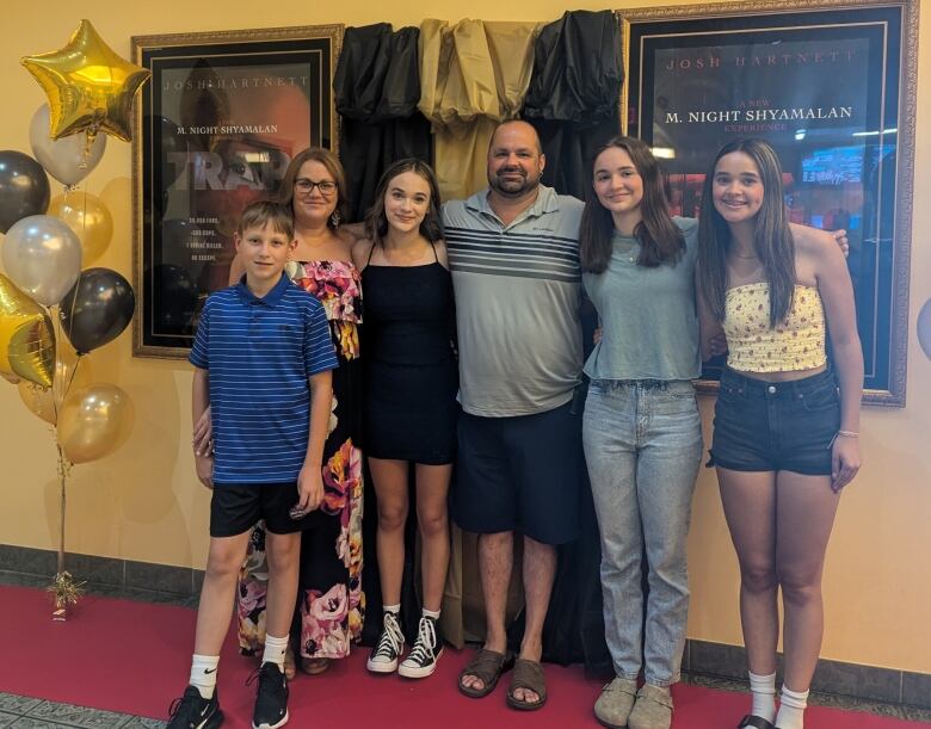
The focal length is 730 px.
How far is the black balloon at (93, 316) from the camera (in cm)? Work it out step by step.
Opposite edges: (89, 268), (89, 353)
True size ≈ 30.5 cm
Size in pixels = 353 − 268 = 85 px
Distance from the camera = focal length × true size / size in pixels = 730 × 30.5 / 85 = 261.9 cm
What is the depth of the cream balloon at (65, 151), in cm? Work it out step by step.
Opposite edges: (30, 123), (102, 159)
True size ≈ 28.6 cm
Size in pixels = √((102 − 30)² + (159 − 123)²) = 80 px
Distance from the camera = focal length × true size / size in pixels = 730 × 28.6 / 80 = 261.0 cm
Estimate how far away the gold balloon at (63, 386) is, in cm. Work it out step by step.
Opposite edges: (85, 356), (34, 416)
True size ≈ 29.6 cm
Size in pixels = √((85 − 34)² + (416 − 356)²) = 79 px
Distance from the camera = focal length × true size / size in pixels = 730 × 29.6 / 79 = 273.5 cm
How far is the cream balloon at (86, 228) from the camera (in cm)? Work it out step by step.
Opposite edges: (59, 193), (101, 257)
True size ≈ 28.7 cm
Size in pixels = √((101 − 59)² + (257 − 193)²) = 77 px
Distance from the camera = focal length × true size / size in pixels = 730 × 28.7 / 77 = 272.1 cm
